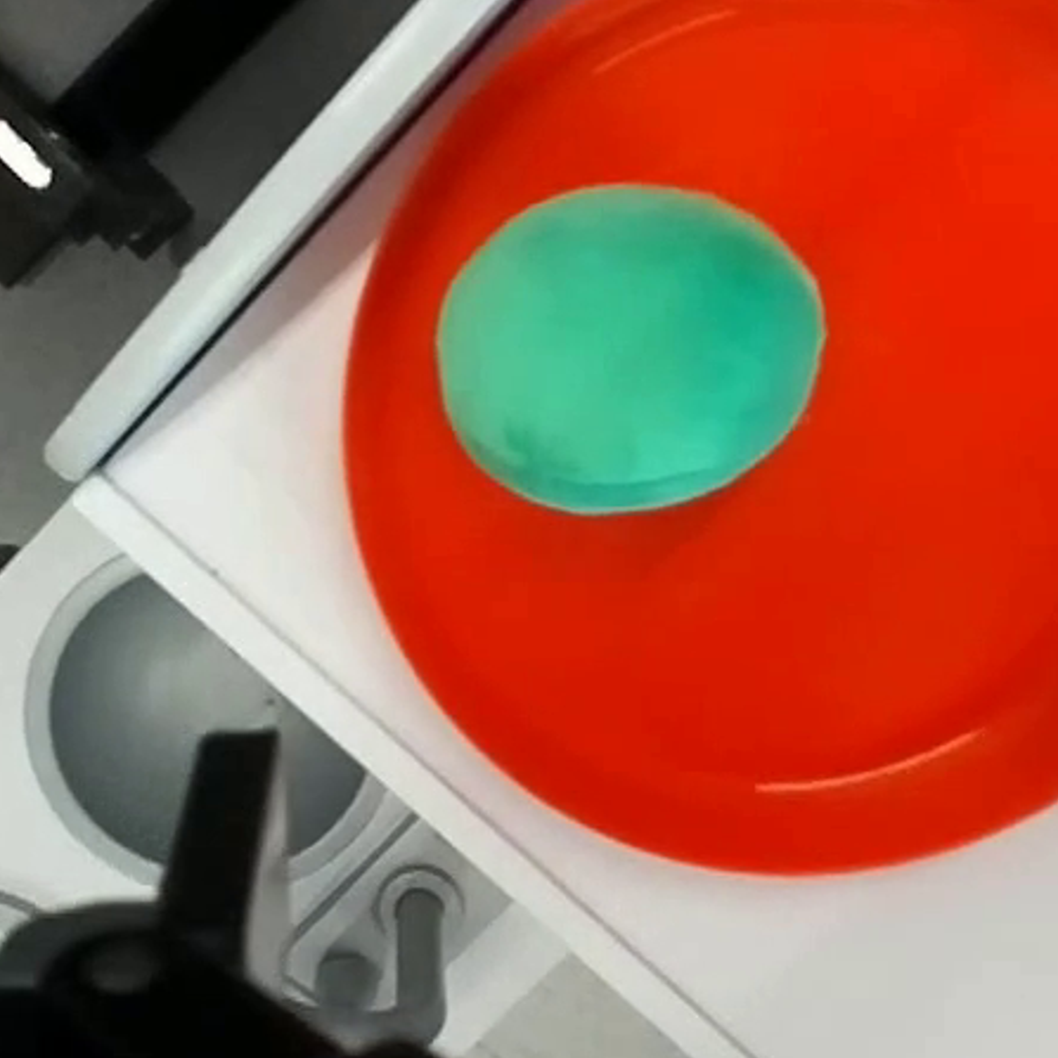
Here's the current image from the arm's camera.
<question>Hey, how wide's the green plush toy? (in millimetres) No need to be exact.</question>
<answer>67 millimetres.</answer>
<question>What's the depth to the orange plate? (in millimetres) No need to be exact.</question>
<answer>352 millimetres.</answer>
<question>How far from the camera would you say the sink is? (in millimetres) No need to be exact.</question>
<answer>777 millimetres.</answer>
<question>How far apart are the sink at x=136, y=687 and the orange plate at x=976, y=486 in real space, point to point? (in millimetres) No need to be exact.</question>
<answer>496 millimetres.</answer>
